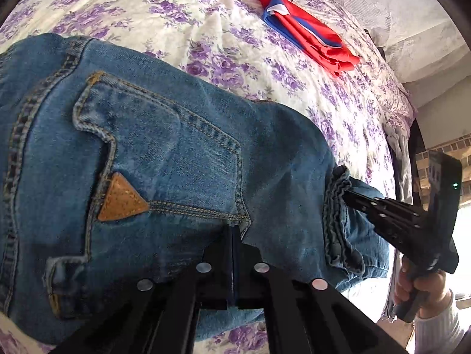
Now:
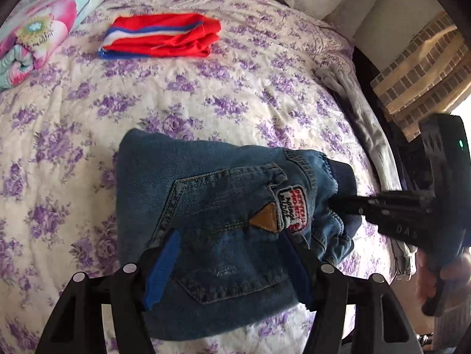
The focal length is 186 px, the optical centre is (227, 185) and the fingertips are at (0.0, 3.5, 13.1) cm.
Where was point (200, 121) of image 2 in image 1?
[341, 138]
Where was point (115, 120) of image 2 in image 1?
[288, 92]
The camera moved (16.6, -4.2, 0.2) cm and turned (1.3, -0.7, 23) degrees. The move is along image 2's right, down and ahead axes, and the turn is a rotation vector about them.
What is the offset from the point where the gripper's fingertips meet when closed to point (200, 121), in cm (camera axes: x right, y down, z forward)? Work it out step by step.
Match in image 1: (341, 138)
Lens distortion: too large to triangulate
Estimated depth ≈ 22.9 cm
Right of the camera ≈ -3.6 cm
Down from the camera ≈ -8.2 cm
Offset = (right, down, depth) − fingertips = (-3.6, -8.2, 22.9) − (0.0, 3.5, 13.1) = (-3.6, -11.7, 9.8) cm
Between the fingers? no
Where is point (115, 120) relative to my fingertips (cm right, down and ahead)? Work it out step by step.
Match in image 1: (288, 92)
Lens distortion: too large to triangulate
Estimated depth ≈ 18.9 cm
Right of the camera ≈ -13.9 cm
Down from the camera ≈ -8.1 cm
Offset = (right, down, depth) − fingertips = (-13.9, -8.1, 18.9) − (0.0, 3.5, 13.1) = (-13.9, -11.6, 5.8) cm
Between the fingers? no
